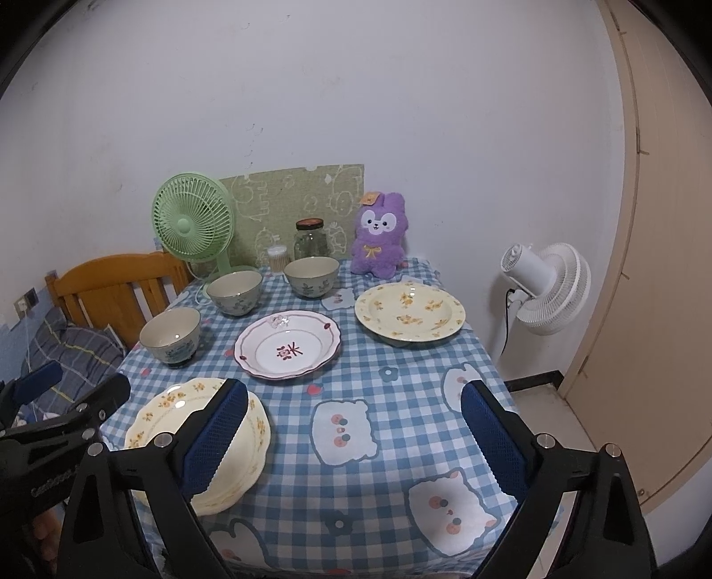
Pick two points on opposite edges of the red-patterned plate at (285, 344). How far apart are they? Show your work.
Real span ≈ 17.3 cm
Opposite edges: (234, 355), (340, 334)
Span in pixels = √((340 − 234)² + (355 − 334)²) = 108 px
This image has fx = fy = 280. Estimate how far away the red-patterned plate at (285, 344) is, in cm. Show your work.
Depth = focal length × real span / span in pixels = 280 × 17.3 / 108 = 44.9 cm
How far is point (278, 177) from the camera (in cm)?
65.4
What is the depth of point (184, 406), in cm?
32.1
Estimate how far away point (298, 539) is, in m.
0.192
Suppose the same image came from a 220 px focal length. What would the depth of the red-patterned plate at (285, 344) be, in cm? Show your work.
Depth = focal length × real span / span in pixels = 220 × 17.3 / 108 = 35.2 cm
